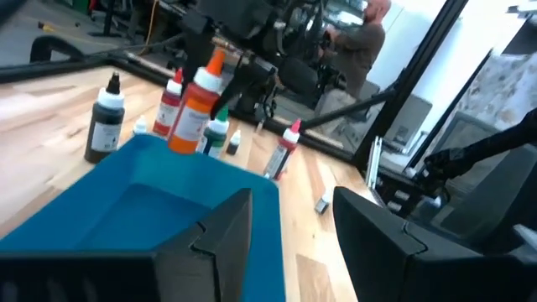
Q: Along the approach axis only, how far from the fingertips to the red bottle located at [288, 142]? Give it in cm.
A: 37.2
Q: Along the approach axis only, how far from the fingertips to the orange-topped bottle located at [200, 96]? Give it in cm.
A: 18.2
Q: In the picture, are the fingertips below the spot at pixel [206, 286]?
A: no
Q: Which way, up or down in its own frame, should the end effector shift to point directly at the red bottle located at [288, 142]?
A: down
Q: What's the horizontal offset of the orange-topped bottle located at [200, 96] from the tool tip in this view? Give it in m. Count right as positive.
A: -0.082
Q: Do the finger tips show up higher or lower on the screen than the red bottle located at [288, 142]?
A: lower
